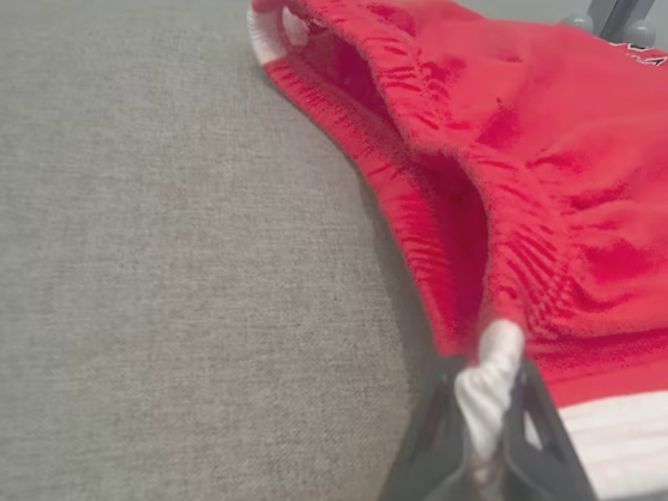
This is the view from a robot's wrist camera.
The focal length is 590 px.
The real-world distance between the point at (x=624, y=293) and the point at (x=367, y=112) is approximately 105 millimeters.
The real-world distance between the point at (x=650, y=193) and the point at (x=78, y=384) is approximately 166 millimeters.
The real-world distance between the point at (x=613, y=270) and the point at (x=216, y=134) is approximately 128 millimeters.
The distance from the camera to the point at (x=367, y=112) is 205 millimeters.
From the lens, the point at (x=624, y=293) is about 141 millimeters away.
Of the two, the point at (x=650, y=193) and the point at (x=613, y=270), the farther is the point at (x=650, y=193).
